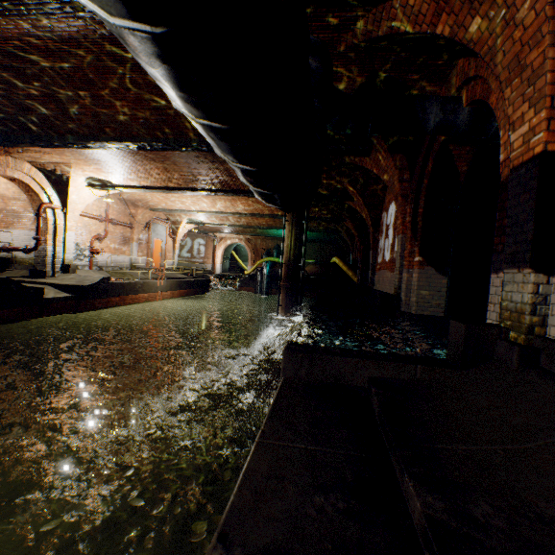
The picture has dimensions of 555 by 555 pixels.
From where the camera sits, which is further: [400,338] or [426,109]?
[400,338]

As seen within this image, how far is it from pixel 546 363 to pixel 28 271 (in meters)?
18.5

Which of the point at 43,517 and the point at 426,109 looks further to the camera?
the point at 43,517

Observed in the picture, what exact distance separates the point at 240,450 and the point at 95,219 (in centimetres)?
1376

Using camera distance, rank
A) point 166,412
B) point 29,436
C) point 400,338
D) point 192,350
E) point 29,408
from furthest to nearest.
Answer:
point 192,350, point 166,412, point 29,408, point 29,436, point 400,338

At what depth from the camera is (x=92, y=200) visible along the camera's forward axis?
50.6 feet

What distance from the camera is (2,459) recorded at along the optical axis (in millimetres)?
8977

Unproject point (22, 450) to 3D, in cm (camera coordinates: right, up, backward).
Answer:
(-776, -530, -948)

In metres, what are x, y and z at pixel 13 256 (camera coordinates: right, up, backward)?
(-12.60, 0.95, -15.15)

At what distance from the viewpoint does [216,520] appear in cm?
275

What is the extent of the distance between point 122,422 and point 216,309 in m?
20.3

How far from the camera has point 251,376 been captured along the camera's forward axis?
18.1m

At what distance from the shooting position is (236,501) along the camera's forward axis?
4.67 ft

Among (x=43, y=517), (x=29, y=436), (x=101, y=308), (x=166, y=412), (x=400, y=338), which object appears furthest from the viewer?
(x=101, y=308)

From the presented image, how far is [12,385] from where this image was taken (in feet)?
34.2

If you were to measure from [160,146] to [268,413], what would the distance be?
8448mm

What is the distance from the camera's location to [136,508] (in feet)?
26.1

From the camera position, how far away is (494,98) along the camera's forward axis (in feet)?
13.0

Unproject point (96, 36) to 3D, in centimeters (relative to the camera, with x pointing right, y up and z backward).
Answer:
(-296, 393, -525)

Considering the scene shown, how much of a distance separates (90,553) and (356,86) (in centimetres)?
1124

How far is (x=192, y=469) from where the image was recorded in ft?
31.7

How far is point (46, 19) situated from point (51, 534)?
1027cm
